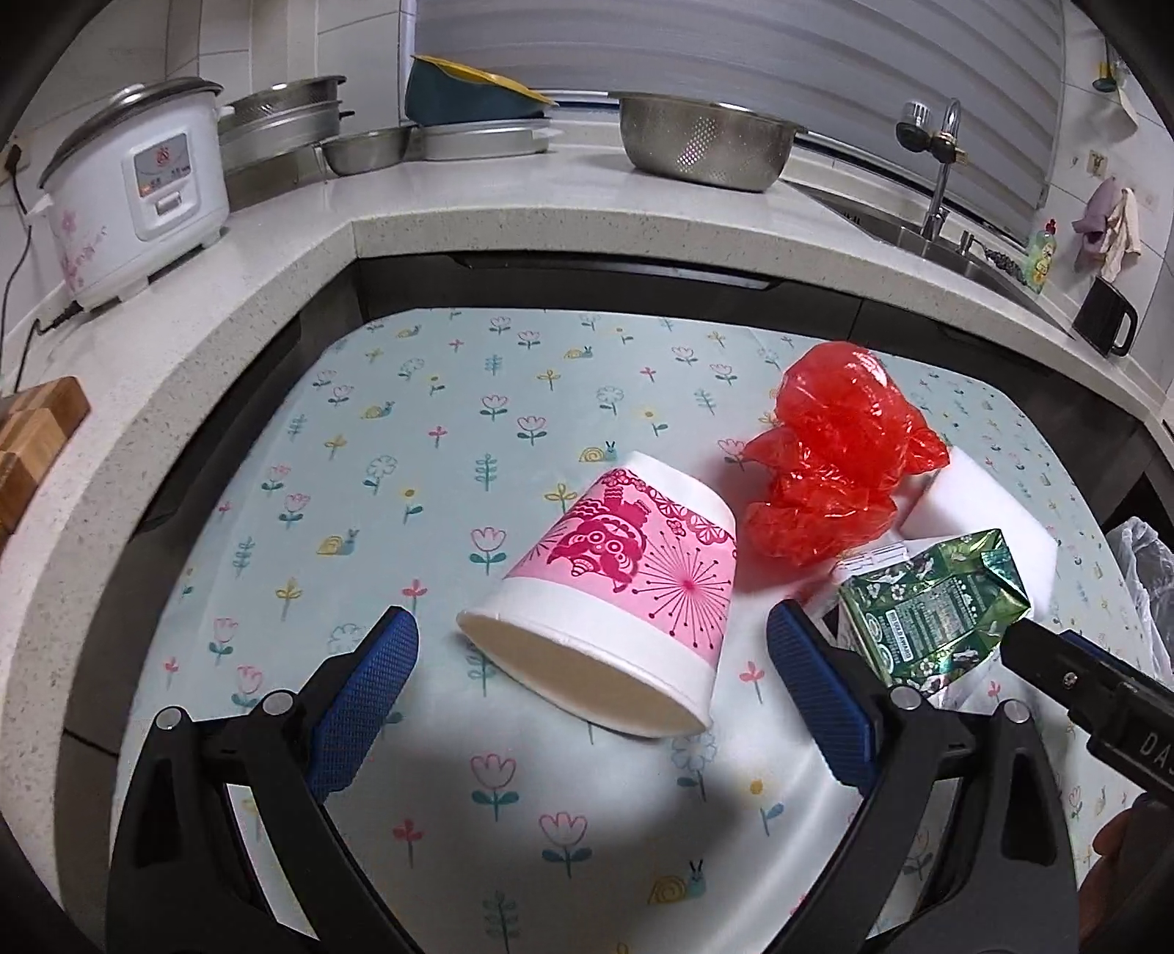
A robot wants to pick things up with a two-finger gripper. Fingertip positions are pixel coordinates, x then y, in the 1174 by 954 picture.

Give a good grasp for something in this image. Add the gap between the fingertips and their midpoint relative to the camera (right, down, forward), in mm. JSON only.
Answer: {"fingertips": [[502, 561], [748, 616]], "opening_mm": 90, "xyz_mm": [12, 40, 153]}

